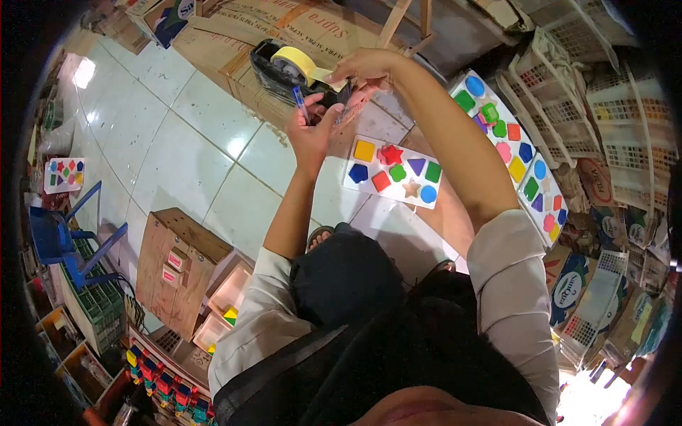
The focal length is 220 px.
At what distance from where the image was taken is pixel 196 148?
22.56 inches

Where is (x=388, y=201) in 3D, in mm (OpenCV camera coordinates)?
(115, -44, 660)

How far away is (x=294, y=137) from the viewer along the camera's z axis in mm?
324

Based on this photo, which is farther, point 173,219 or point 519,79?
point 173,219

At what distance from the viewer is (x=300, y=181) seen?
34.3cm

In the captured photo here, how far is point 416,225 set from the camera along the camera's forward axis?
27.24 inches

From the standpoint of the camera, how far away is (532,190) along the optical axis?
453mm

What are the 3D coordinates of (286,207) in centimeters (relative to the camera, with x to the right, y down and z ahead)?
(-10.7, -1.4, 35.3)

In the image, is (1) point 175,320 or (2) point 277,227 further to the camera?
(1) point 175,320

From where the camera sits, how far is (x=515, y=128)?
42.7 cm

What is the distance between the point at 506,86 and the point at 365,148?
44.9 cm

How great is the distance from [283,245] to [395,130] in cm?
49.9

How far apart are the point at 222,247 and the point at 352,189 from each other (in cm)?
43.4

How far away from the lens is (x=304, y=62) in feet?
0.93

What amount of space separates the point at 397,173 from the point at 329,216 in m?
0.24

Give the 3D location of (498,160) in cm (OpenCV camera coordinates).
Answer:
(17.0, -6.3, 20.4)

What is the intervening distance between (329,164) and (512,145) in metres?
0.53

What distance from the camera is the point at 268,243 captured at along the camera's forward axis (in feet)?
1.17

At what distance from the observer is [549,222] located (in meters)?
0.48

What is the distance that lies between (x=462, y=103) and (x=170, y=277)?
891 millimetres
